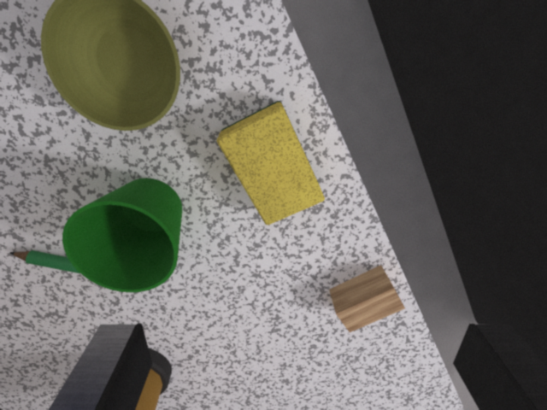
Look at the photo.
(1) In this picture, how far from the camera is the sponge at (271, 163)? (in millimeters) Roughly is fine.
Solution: 263 mm
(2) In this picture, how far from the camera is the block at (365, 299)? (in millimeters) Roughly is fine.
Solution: 332 mm
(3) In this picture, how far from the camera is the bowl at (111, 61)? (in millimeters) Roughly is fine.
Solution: 248 mm
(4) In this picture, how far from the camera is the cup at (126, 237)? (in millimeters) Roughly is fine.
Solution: 304 mm
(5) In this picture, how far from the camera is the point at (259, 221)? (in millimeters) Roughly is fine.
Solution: 326 mm
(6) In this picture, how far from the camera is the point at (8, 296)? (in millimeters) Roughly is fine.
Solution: 361 mm
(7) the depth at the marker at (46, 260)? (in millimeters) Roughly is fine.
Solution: 324 mm
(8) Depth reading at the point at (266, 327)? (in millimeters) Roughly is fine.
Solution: 399 mm
